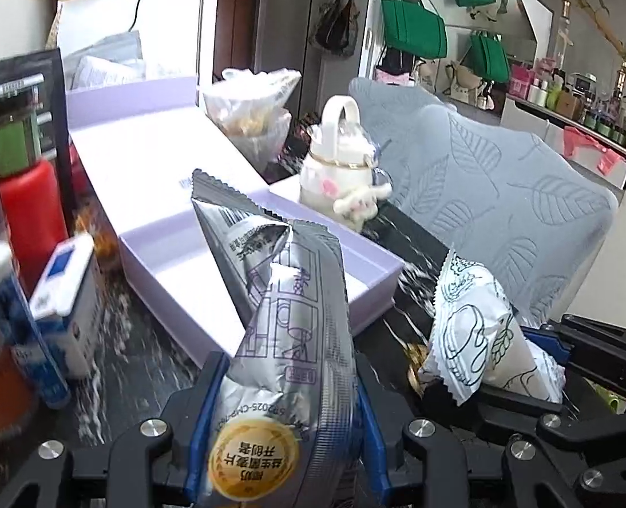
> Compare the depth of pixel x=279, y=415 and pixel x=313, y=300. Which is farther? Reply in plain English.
Pixel x=313, y=300 is deeper.
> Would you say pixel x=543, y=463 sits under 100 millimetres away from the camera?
yes
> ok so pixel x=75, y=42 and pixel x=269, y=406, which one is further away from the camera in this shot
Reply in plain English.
Pixel x=75, y=42 lies farther out.
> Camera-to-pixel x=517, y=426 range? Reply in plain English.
Roughly 89 millimetres.
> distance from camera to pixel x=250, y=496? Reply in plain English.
Roughly 67 millimetres from the viewpoint.
